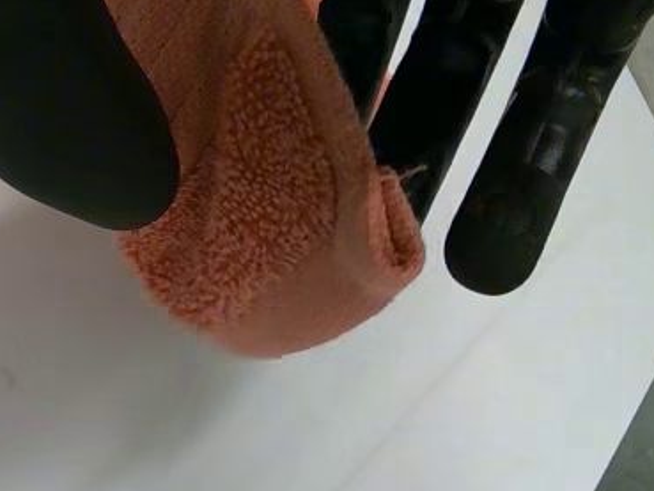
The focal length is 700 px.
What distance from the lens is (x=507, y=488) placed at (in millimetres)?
392

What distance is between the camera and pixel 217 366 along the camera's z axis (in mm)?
290

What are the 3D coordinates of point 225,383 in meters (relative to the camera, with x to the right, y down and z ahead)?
(-0.043, 0.058, 0.290)

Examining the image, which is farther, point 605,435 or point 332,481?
point 605,435

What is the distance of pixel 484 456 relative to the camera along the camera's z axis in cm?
38.5

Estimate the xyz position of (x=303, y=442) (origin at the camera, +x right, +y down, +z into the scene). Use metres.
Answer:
(-0.010, 0.088, 0.308)

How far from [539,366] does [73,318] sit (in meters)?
0.30

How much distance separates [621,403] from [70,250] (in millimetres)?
403

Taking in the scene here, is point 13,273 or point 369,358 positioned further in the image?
point 369,358

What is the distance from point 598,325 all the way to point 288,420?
290 mm

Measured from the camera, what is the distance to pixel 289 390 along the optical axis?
310 millimetres

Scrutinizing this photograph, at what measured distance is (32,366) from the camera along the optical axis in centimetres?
24.3

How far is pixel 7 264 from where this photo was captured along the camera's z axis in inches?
9.77

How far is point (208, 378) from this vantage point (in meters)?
0.28

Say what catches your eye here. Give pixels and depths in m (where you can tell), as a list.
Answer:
- orange towel (266, 155)
- white table (71, 474): 0.241 m

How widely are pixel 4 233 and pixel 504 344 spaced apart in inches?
11.36

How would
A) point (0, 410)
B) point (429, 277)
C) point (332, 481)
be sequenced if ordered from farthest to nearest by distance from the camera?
point (429, 277)
point (332, 481)
point (0, 410)

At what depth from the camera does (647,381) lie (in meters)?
0.54
